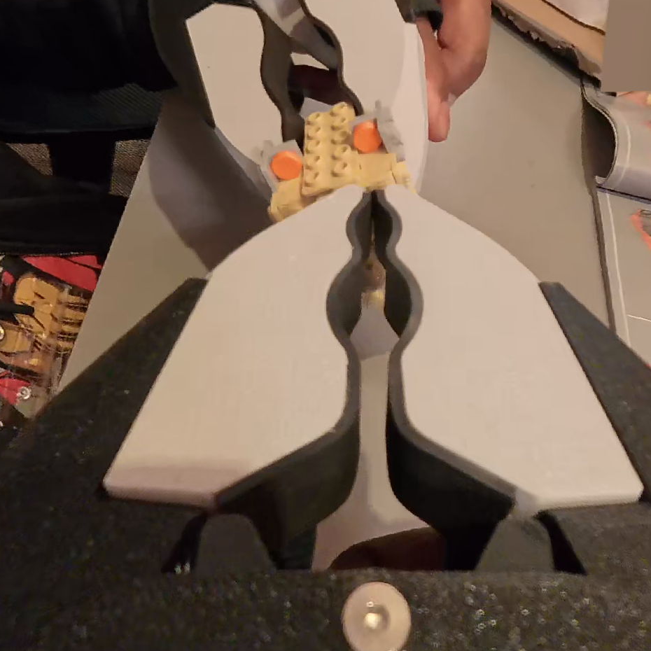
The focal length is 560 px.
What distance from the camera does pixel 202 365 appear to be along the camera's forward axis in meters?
0.083

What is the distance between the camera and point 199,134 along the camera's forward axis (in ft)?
1.022

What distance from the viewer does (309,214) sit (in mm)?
111

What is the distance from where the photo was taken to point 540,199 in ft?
1.050

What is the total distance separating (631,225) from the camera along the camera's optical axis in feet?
1.021

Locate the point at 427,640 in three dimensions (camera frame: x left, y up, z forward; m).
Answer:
(-0.009, -0.026, 0.053)

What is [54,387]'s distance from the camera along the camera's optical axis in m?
0.269

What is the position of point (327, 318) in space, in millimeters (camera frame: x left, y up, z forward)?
(-1, 2, 89)

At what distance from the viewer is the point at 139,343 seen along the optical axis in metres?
0.087

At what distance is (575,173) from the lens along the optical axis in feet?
1.100

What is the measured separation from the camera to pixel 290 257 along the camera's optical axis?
0.331 feet

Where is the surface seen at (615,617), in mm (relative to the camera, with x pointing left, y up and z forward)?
(-26, -25, 53)
